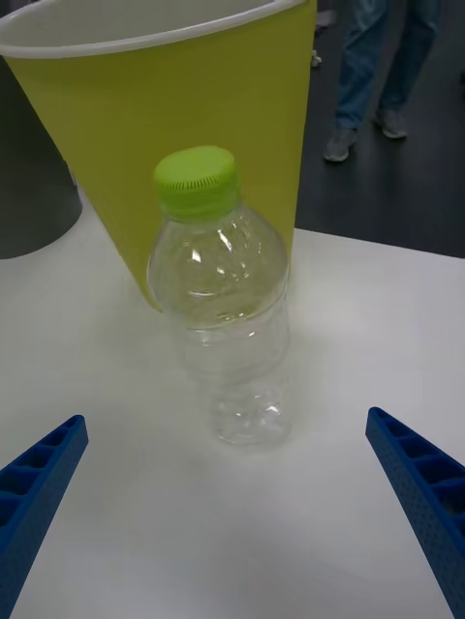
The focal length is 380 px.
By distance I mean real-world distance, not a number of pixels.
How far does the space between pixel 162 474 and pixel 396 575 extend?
0.158 metres

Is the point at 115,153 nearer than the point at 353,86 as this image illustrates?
Yes

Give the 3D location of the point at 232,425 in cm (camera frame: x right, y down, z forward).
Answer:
(0.3, 8.4, 28.6)

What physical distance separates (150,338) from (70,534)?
0.163m

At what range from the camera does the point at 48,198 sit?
1.463 feet

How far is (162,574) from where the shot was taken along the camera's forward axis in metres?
0.230

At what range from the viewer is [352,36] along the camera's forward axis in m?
1.656

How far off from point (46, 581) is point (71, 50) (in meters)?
0.297

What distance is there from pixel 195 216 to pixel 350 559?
21.8cm

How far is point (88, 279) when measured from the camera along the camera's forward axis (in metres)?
0.419

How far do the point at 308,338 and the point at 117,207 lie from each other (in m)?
0.187

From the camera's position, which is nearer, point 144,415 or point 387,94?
point 144,415

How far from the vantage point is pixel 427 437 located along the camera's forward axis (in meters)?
0.263

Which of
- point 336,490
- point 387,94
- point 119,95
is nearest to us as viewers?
point 119,95

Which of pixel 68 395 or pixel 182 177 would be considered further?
pixel 68 395

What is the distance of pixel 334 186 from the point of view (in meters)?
1.855

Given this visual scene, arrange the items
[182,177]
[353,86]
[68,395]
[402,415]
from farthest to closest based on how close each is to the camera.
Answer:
[353,86] → [68,395] → [402,415] → [182,177]

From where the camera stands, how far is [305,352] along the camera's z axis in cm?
32.1

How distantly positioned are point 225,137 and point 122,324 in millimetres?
216

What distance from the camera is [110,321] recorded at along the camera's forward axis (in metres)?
0.374

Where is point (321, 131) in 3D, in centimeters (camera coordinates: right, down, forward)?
(55.2, -108.6, 225.6)

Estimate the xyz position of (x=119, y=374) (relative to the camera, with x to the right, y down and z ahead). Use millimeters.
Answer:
(-95, 54, 331)

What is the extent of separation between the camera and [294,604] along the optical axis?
213mm
